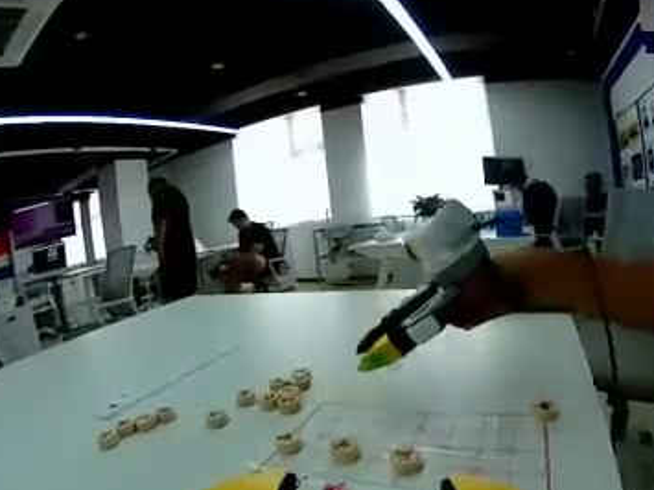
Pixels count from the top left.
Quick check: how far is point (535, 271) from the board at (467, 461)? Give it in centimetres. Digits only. 20.7
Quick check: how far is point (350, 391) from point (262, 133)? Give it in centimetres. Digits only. 573.3
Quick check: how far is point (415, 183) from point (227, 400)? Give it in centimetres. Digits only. 454.6
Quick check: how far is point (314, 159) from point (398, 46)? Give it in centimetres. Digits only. 207.0
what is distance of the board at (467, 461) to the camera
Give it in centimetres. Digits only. 27.3
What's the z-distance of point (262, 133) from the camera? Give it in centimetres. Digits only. 576.0
